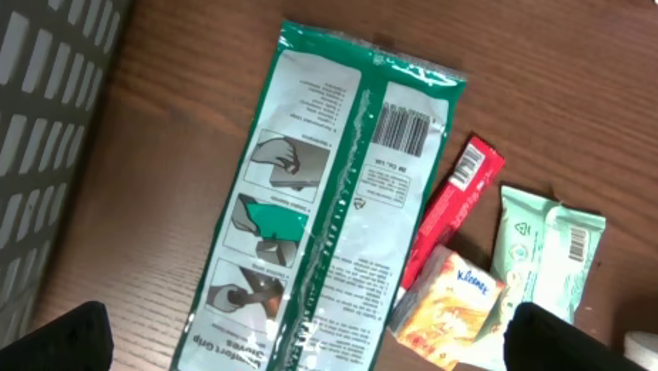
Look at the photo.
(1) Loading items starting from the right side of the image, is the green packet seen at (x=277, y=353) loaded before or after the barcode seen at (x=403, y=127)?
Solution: after
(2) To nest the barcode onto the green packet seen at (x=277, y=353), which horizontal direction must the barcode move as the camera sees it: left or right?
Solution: left
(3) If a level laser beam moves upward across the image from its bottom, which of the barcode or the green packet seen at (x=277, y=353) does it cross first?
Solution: the green packet
